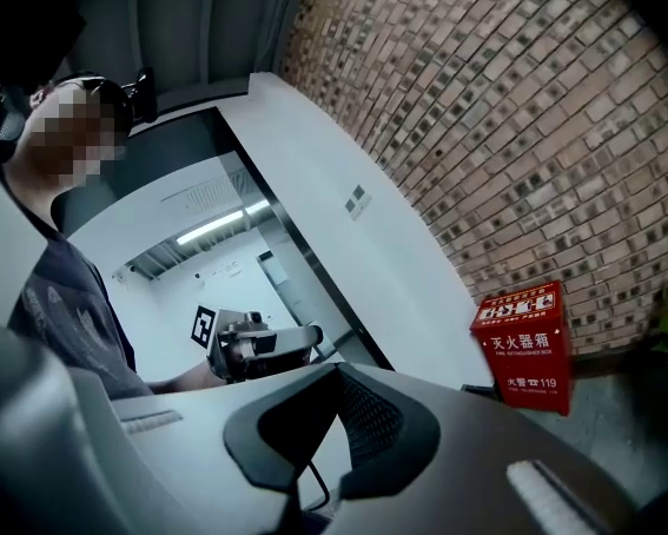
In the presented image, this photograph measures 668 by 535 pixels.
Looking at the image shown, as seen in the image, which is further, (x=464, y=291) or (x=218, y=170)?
(x=218, y=170)

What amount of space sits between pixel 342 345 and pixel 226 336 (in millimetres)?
820

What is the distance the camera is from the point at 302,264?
784 mm

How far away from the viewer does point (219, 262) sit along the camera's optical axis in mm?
3555

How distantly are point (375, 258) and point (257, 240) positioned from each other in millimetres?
3765

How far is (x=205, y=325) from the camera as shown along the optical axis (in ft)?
0.673

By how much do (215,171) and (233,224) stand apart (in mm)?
2206

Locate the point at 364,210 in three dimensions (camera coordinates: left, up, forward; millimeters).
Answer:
(-145, 275, 831)

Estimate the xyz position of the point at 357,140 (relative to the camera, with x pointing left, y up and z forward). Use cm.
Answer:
(-12.2, 69.1, 85.9)

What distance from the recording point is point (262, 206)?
2.825 ft

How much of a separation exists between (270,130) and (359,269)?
1031 millimetres

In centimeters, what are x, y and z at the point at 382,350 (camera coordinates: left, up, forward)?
(-20.8, -36.0, 71.2)

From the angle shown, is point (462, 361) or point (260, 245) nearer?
point (462, 361)

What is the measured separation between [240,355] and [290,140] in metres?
1.156

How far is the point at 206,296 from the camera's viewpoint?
3.234 meters

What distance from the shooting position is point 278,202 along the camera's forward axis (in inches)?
30.84

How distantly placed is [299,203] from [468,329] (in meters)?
1.001

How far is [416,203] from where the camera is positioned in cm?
78.6

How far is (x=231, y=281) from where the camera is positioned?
3.517 m

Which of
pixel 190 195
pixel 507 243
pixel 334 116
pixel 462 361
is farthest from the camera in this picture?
pixel 190 195

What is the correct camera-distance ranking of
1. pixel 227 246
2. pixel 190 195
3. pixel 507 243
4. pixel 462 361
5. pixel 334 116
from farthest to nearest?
1. pixel 227 246
2. pixel 190 195
3. pixel 334 116
4. pixel 462 361
5. pixel 507 243

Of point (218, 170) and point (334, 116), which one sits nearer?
point (334, 116)

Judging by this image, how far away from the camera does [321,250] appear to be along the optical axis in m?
0.786
